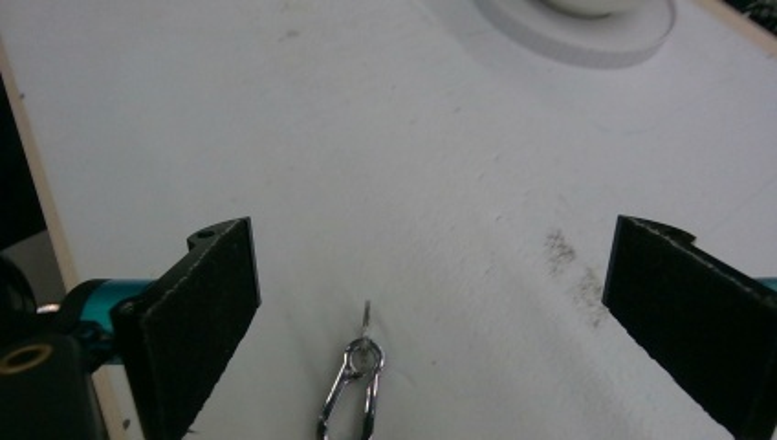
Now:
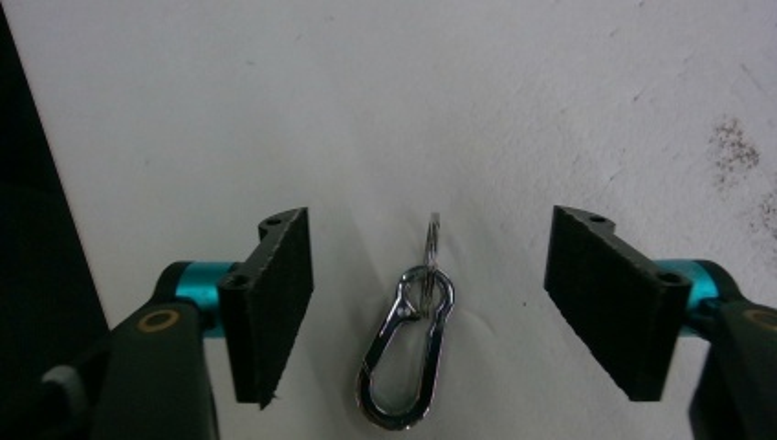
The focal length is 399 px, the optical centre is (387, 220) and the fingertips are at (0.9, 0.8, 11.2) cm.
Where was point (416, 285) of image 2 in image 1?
[357, 353]
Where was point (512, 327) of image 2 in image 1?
[426, 380]
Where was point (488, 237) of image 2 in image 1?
[406, 316]
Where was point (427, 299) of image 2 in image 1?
[365, 364]
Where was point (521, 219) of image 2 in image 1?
[428, 303]
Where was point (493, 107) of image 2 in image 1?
[405, 227]
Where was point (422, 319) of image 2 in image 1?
[362, 378]
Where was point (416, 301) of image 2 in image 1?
[358, 365]
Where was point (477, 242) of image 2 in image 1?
[398, 320]
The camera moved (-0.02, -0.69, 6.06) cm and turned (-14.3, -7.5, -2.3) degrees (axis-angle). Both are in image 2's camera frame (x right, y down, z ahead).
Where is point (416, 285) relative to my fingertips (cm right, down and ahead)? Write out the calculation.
Match in image 1: (357, 353)
Lens distortion: small
Corrected for the turn = (357, 353) rotated by (14.3, 7.5, 2.3) degrees = (407, 248)
Disparity in y = 248 − 285 = -37 px
Pixels from centre = 248 − 220 = 28 px
Depth = (focal length × move down − pixels from centre × move ahead) ÷ disparity = (399 × (-0.69) − 28 × 6.06) ÷ (-37) = (-275.31 − 169.68) ÷ (-37) = -444.99 ÷ (-37) = 12.0 cm
Right of the camera = (x − centre x) × depth ÷ focal length = (416 − 387) × 12.0 ÷ 399 = 0.9 cm
Down from the camera = (y − centre y) × depth ÷ focal length = (285 − 220) × 12.0 ÷ 399 = 2.0 cm
Offset = (right, down, depth) − fingertips = (0.9, 2.0, 12.0) − (0.9, 0.8, 11.2) = (0.0, 1.2, 0.8) cm
If I closed now, would that point be between the fingertips? maybe
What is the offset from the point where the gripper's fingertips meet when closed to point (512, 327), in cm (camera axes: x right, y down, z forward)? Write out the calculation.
Match in image 1: (426, 380)
Lens distortion: small
Corrected for the turn = (426, 380) rotated by (14.3, 7.5, 2.3) degrees = (471, 277)
Disparity in y = 277 − 327 = -50 px
Pixels from centre = 277 − 220 = 57 px
Depth = (focal length × move down − pixels from centre × move ahead) ÷ disparity = (399 × (-0.69) − 57 × 6.06) ÷ (-50) = (-275.31 − 345.42) ÷ (-50) = -620.73 ÷ (-50) = 12.4 cm
Right of the camera = (x − centre x) × depth ÷ focal length = (512 − 387) × 12.4 ÷ 399 = 3.9 cm
Down from the camera = (y − centre y) × depth ÷ focal length = (327 − 220) × 12.4 ÷ 399 = 3.3 cm
Offset = (right, down, depth) − fingertips = (3.9, 3.3, 12.4) − (0.9, 0.8, 11.2) = (3.0, 2.5, 1.2) cm
If I closed now, would that point be between the fingertips? no
